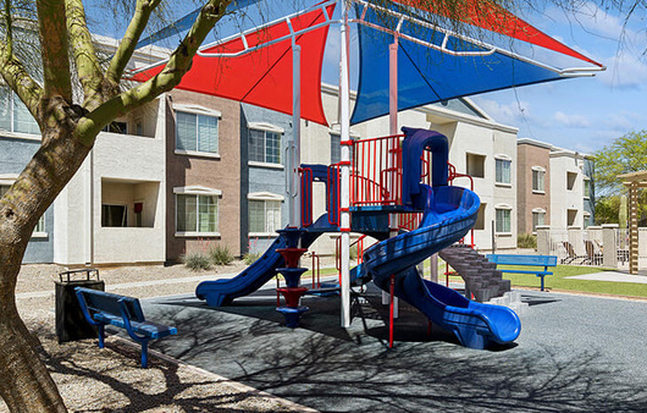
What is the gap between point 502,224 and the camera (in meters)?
36.6

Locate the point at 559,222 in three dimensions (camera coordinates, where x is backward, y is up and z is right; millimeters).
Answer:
(-42685, -1341, 18968)

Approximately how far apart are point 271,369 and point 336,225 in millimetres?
3294

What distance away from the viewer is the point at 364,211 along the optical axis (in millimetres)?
9079

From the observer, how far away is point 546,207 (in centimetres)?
4201

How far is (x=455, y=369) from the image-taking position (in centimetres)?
664

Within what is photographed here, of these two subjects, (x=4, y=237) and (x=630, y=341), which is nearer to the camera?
(x=4, y=237)

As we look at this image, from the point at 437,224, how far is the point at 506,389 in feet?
7.92

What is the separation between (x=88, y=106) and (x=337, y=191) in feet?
18.2

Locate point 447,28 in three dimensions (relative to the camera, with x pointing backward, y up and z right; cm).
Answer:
(-439, 145, 101)

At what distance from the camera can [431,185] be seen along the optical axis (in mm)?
9139

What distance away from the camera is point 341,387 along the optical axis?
5.78 meters

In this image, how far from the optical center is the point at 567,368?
6.63 meters

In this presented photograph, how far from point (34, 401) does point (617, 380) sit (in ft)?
19.9

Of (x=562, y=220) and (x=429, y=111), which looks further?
(x=562, y=220)

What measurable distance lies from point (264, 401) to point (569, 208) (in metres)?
44.0

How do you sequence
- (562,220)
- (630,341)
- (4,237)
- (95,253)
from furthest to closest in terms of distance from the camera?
(562,220) → (95,253) → (630,341) → (4,237)

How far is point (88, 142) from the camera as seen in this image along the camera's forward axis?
406cm

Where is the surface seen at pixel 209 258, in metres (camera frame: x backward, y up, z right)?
(-21.45, -2.13, -4.68)

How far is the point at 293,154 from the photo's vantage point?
1072 cm

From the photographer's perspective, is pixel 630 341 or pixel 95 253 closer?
pixel 630 341

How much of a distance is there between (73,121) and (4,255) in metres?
1.12

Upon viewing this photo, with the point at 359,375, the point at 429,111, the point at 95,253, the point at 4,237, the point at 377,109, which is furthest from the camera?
the point at 429,111
